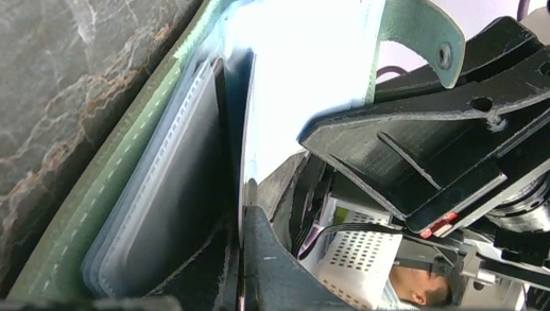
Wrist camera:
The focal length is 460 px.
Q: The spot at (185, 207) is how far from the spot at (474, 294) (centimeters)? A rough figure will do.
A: 109 cm
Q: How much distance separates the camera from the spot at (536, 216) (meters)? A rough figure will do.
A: 0.28 m
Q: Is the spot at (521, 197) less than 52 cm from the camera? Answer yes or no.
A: yes
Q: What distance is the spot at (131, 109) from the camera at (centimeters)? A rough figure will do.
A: 8 cm
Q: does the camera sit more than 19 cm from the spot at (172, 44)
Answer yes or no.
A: no
